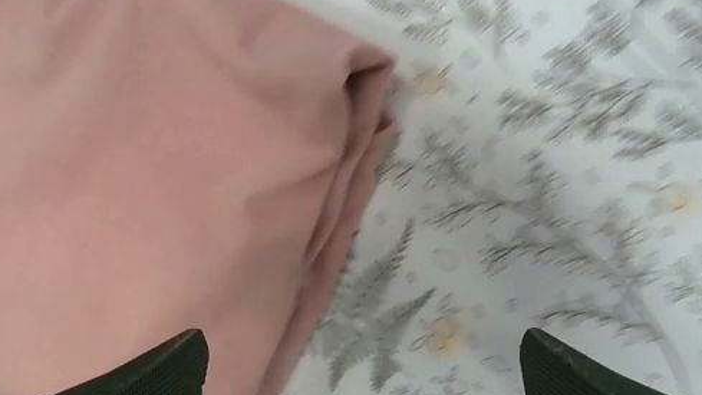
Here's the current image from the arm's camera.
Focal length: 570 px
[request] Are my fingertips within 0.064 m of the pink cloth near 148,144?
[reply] no
